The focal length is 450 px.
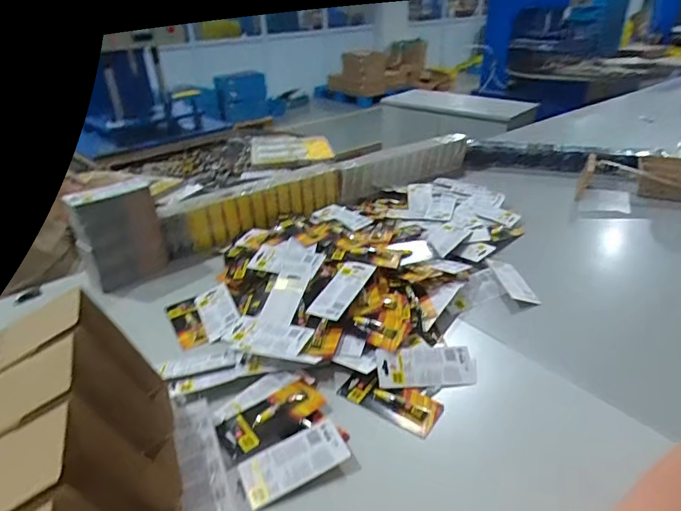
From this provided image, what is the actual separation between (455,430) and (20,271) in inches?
42.59

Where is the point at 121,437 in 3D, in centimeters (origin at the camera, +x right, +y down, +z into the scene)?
(-22.0, 18.3, 46.2)

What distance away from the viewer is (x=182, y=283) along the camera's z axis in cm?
103.6

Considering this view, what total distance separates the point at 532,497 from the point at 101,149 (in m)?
1.743

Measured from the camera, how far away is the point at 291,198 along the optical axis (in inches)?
48.28

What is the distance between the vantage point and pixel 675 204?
1.203 meters

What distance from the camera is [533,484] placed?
1.905 feet

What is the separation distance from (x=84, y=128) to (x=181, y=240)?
1092 millimetres

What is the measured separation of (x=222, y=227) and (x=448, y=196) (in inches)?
25.01

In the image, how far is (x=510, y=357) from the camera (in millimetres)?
749

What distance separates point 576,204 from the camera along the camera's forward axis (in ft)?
4.065

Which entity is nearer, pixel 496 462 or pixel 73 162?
pixel 496 462

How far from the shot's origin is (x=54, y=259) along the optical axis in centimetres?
116.5

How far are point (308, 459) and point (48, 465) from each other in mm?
328

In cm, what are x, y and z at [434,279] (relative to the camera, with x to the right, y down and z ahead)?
(18.5, 4.7, 89.3)

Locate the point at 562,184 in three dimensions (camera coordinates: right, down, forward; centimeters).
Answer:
(73.0, -23.2, 148.2)

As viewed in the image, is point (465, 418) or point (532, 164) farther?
point (532, 164)

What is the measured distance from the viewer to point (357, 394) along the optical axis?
2.331 feet

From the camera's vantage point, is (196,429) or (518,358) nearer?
(196,429)

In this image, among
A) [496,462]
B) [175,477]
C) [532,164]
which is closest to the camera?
[175,477]

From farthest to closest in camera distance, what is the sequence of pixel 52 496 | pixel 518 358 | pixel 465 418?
pixel 518 358, pixel 465 418, pixel 52 496

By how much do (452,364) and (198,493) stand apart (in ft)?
1.370

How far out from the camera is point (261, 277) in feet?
3.093
